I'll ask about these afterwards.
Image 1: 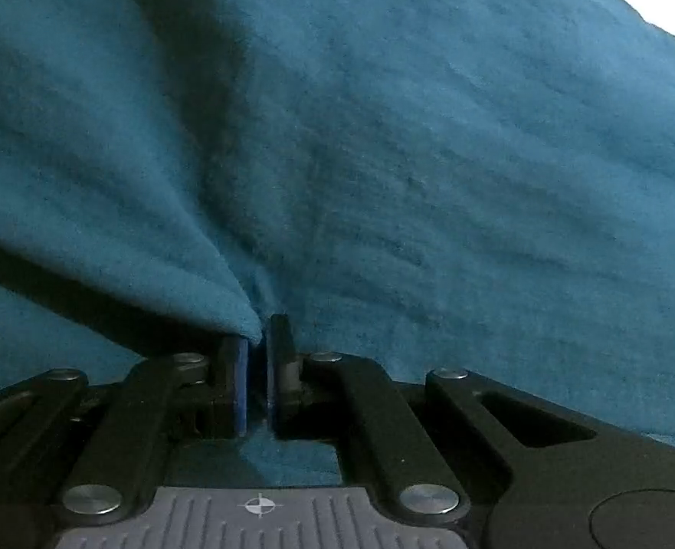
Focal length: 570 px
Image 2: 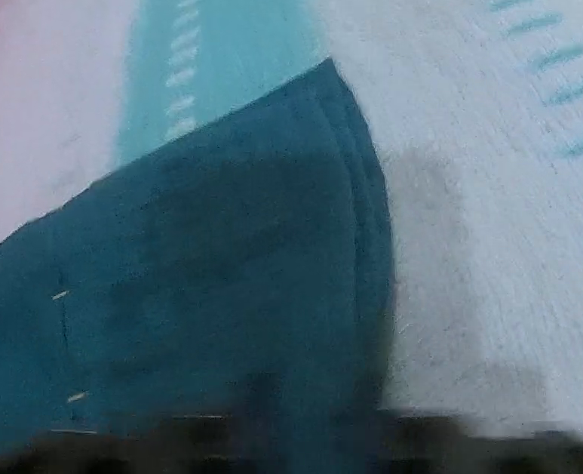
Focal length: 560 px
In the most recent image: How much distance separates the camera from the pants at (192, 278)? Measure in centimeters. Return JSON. {"value_cm": 18.9}
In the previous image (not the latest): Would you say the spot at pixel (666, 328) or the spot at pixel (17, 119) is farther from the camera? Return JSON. {"value": "spot at pixel (666, 328)"}
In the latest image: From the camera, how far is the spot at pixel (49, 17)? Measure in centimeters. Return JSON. {"value_cm": 41.4}
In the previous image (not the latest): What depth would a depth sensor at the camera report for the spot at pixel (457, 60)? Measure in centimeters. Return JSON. {"value_cm": 18.8}
